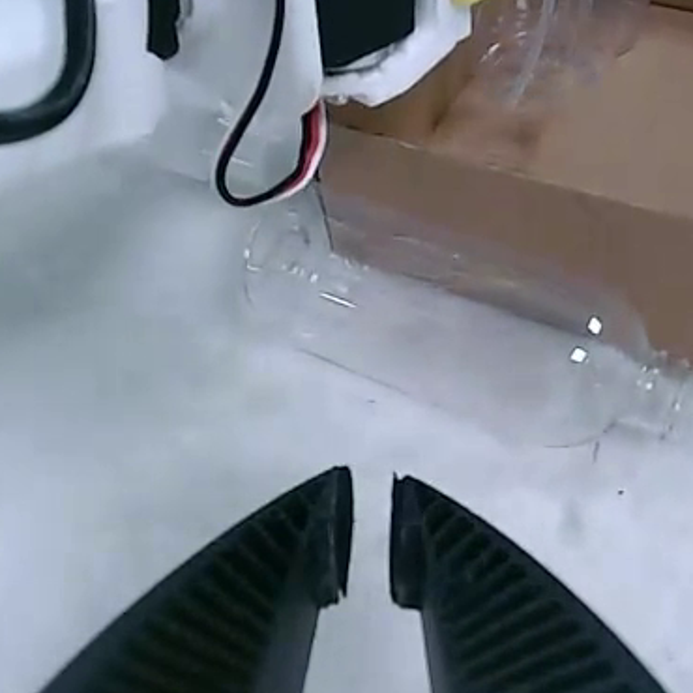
How wide is the bottle at (427, 313), for grasping purposes? No need to be exact. Tell me briefly. Close to 4 centimeters.
What would the bottle at (427, 313) measure tip to tip? No need to be exact. Tell me briefly. I'd guess 13 centimeters.
